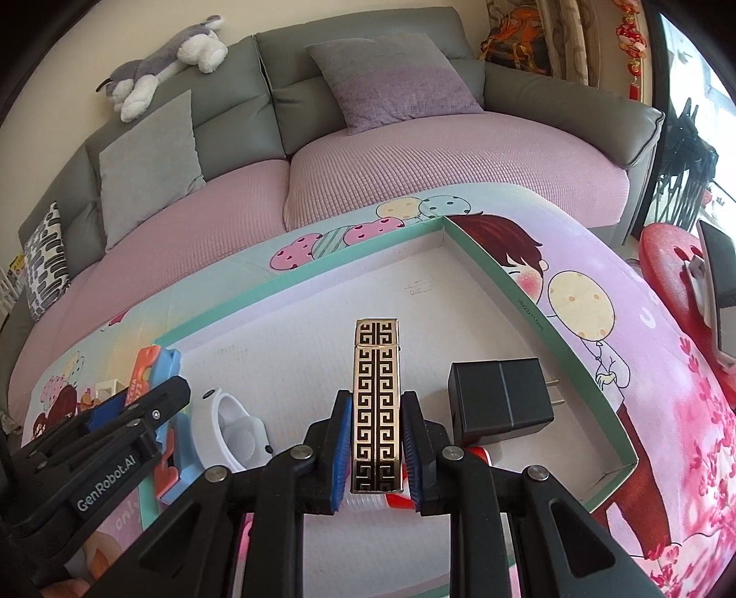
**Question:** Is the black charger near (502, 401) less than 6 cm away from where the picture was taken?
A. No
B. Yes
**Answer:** A.

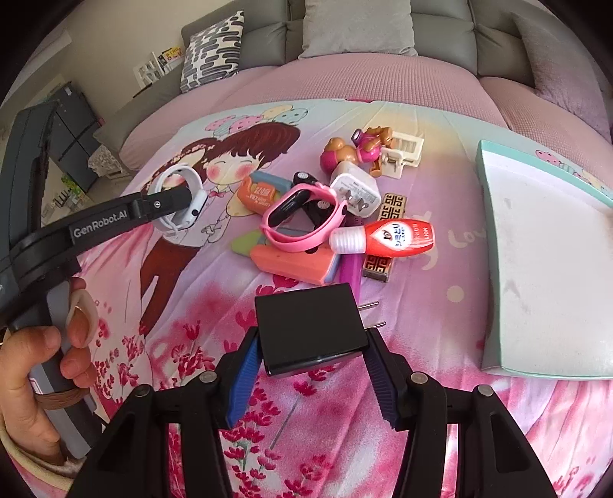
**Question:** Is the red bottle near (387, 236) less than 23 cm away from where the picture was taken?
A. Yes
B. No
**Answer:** A.

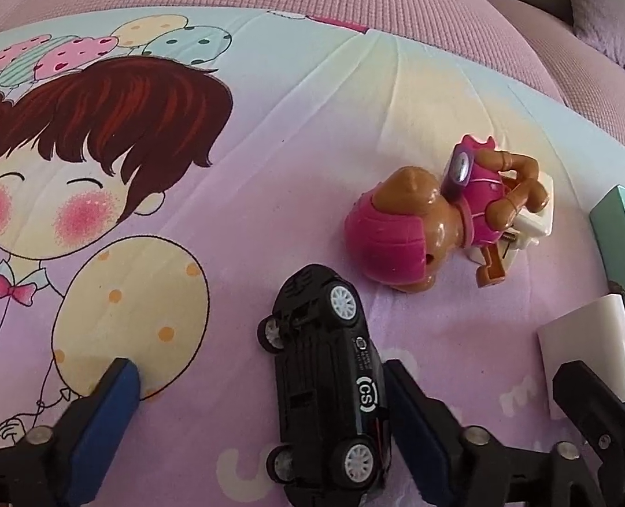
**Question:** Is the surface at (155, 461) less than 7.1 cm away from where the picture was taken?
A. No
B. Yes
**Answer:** A.

